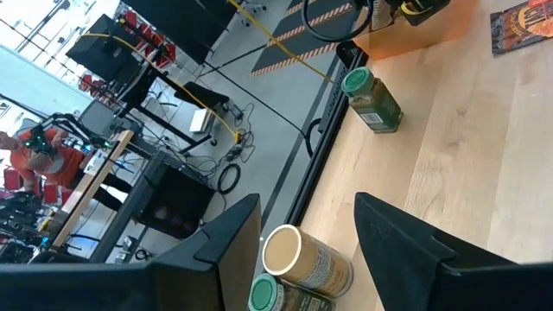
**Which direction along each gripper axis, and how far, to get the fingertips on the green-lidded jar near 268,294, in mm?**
22mm left / 185mm down / 136mm forward

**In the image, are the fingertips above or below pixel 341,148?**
below

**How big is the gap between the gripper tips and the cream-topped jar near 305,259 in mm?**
~211mm

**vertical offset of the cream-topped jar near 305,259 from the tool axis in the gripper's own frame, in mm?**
149mm down

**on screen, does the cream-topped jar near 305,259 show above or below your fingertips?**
below

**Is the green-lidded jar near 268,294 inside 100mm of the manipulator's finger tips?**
nope

